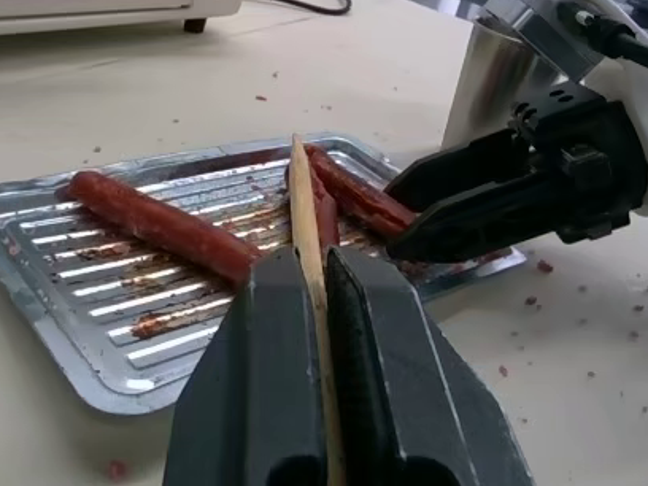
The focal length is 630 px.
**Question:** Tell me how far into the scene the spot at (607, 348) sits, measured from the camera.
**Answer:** Approximately 25.7 centimeters.

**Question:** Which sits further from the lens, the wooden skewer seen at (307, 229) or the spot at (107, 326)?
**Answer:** The spot at (107, 326), it's more distant.

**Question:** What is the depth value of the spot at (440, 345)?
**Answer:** That's 7.3 centimeters.

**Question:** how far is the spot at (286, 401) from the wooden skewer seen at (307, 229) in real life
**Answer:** The distance is about 6.0 centimeters.

